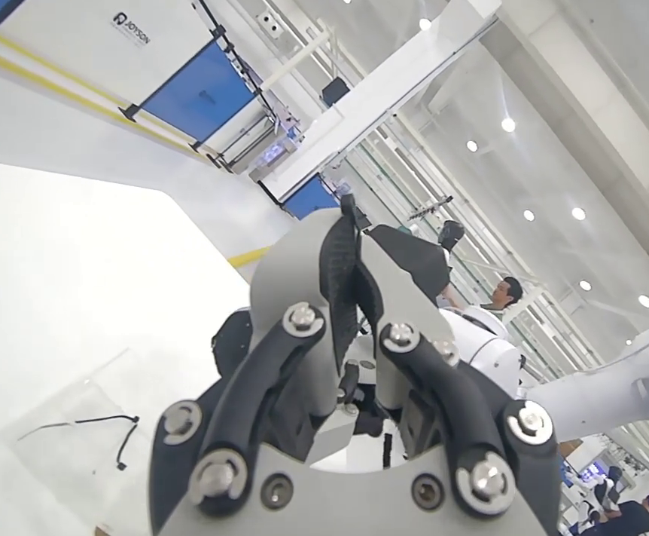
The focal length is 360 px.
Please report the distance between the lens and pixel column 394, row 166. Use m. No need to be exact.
About 5.9 m.

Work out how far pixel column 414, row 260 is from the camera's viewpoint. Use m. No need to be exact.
0.2 m or so.

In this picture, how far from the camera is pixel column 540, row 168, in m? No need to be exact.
I'd estimate 4.7 m.

